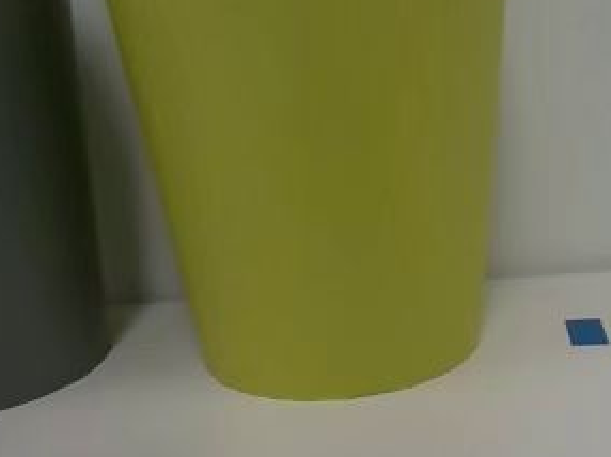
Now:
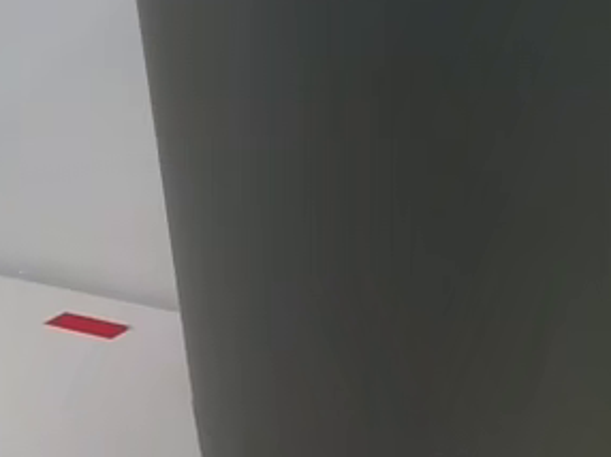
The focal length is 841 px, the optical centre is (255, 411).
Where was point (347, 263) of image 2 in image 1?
out of view
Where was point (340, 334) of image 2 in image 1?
out of view
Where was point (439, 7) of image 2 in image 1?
out of view
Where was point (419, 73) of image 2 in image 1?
out of view
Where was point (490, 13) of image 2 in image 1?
out of view
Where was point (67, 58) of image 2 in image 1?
out of view
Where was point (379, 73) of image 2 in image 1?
out of view
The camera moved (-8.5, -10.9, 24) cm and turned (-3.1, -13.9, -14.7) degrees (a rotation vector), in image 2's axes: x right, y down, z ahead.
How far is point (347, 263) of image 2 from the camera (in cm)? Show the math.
Same point in image 1: out of view, so can't triangulate
Depth ≈ 19.0 cm
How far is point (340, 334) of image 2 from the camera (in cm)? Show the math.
Same point in image 1: out of view, so can't triangulate
Depth ≈ 20.0 cm
